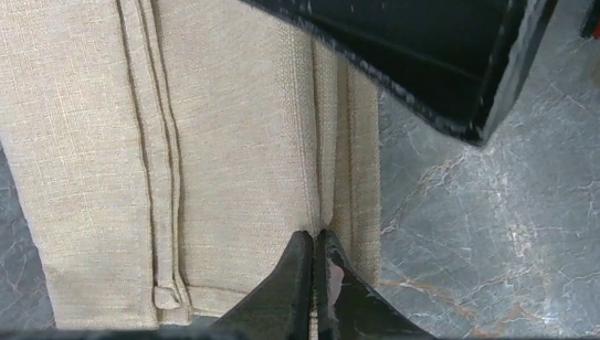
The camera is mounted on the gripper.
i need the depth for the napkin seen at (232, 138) Approximately 7.8in.
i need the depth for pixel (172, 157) Approximately 8.2in.
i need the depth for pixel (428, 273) Approximately 8.4in.
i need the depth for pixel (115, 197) Approximately 8.4in.
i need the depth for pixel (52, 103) Approximately 8.1in.
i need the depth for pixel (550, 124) Approximately 7.5in.
